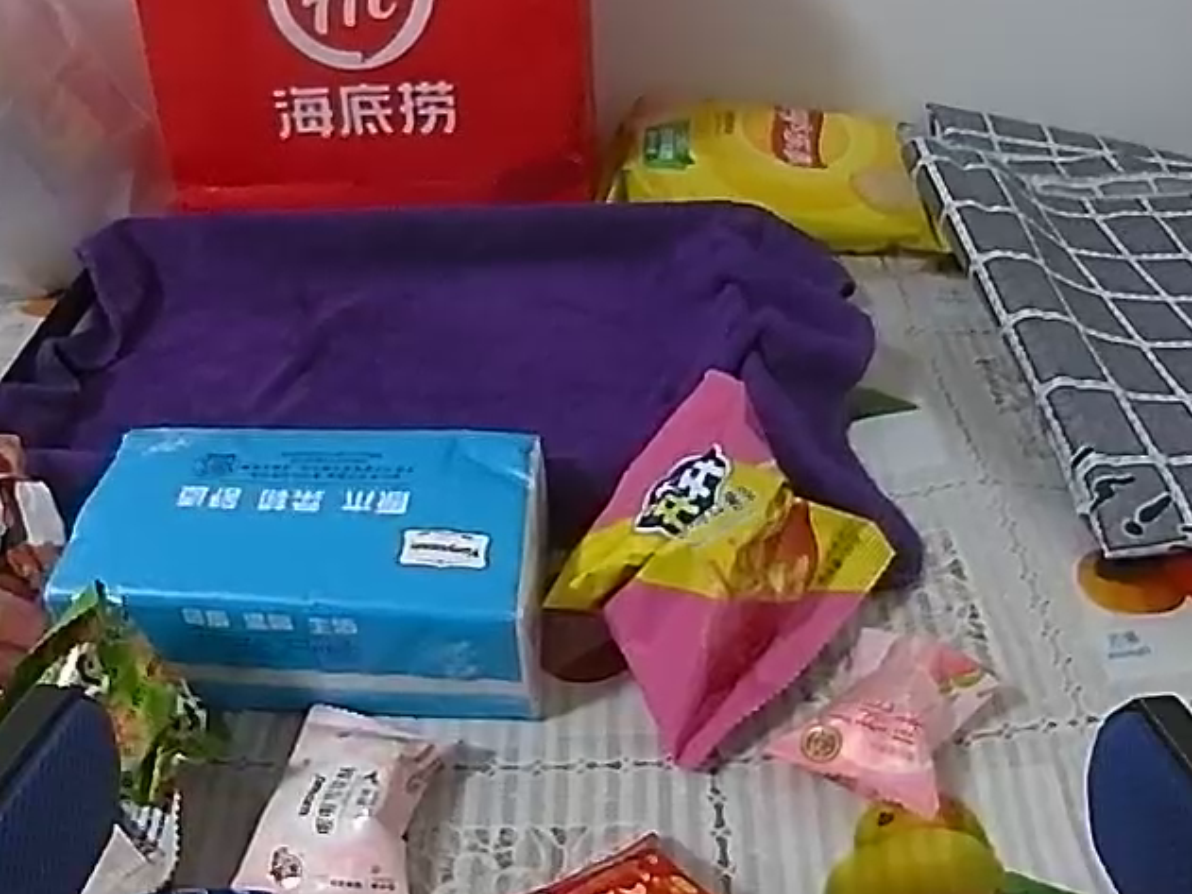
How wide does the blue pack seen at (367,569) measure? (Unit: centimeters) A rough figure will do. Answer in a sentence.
The span of the blue pack seen at (367,569) from edge to edge is 9 cm.
